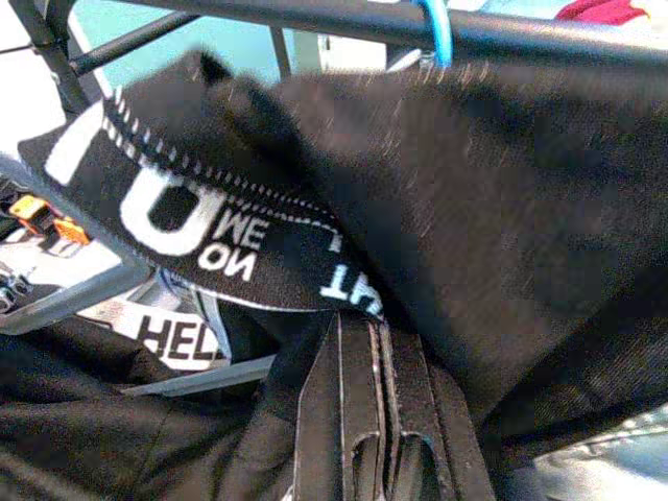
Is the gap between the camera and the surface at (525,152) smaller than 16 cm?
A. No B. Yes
B.
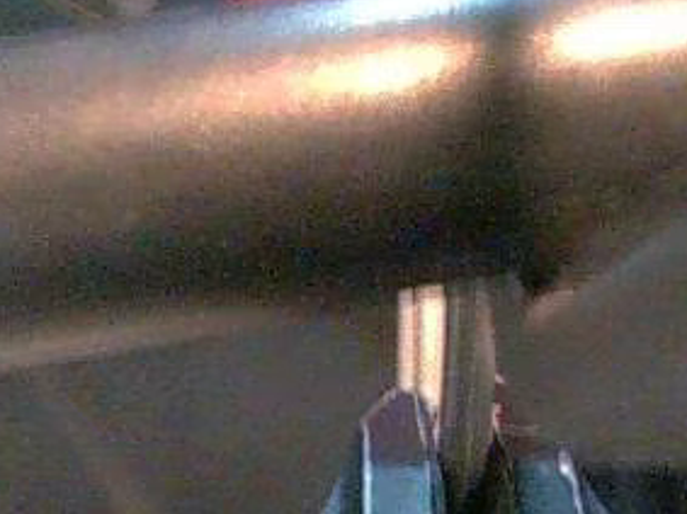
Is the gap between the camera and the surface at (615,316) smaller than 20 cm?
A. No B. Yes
B.
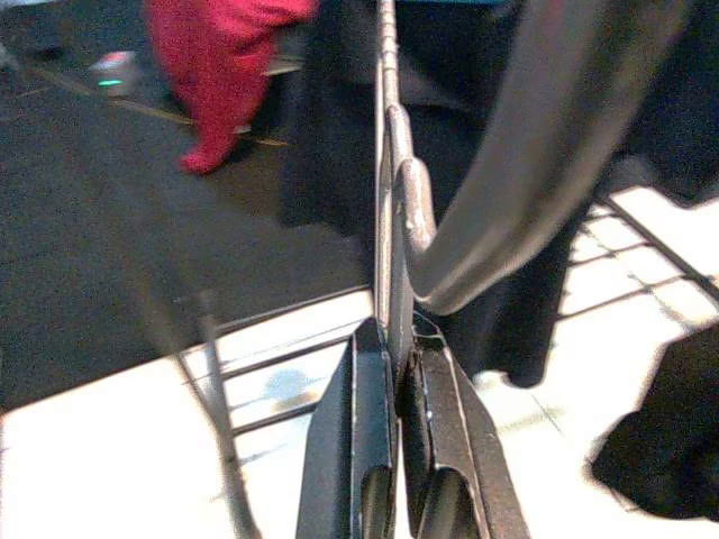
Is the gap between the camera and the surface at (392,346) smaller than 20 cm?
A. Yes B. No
A.
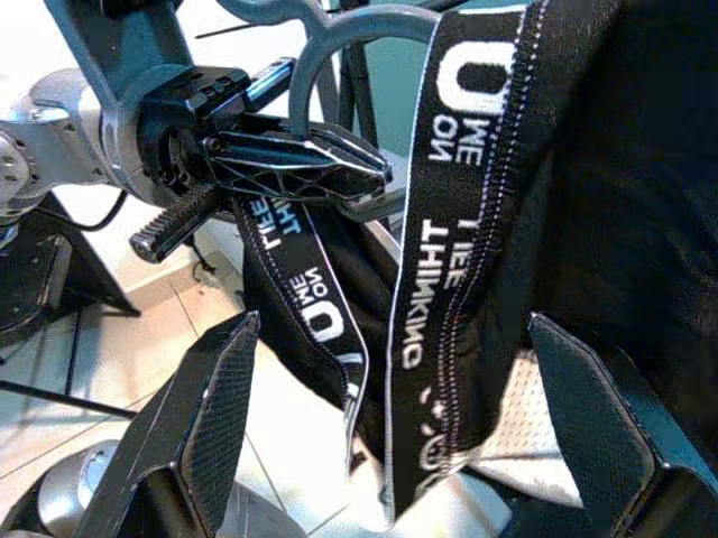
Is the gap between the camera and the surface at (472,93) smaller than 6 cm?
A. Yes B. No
B.
